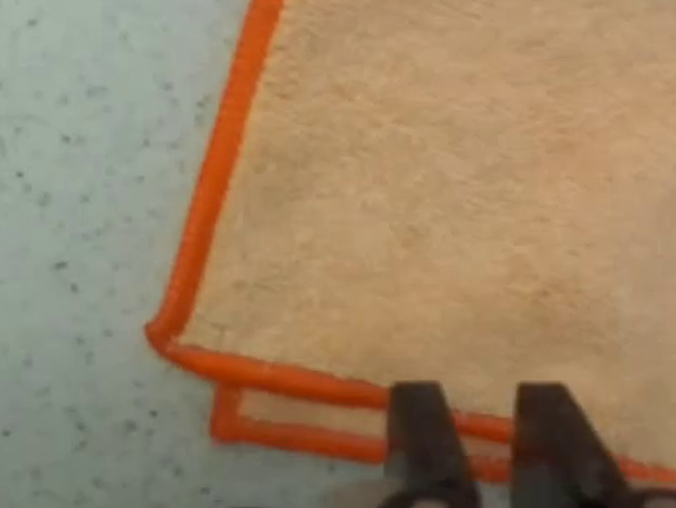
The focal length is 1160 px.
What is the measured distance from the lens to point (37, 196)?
0.218 metres

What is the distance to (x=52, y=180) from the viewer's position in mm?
218

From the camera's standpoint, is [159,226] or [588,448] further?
[159,226]

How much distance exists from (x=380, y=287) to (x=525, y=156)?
3.8 cm

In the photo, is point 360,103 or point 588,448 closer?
point 588,448

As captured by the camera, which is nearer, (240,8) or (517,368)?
(240,8)

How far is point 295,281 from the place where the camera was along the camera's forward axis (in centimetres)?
22.7

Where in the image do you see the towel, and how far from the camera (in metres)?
(662, 144), 0.234 metres

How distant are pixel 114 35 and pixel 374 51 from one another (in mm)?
49

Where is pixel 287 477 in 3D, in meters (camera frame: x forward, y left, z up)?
(0.238, 0.011, -0.046)

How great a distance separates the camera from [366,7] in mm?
219

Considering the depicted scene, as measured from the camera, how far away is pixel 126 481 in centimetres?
23.3

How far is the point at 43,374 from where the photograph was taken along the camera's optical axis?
22.6cm

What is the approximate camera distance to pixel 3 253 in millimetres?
220

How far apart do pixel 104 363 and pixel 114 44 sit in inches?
2.44

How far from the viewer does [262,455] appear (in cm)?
23.6

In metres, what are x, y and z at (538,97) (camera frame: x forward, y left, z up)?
(0.229, -0.038, 0.030)

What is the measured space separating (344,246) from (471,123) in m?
0.034
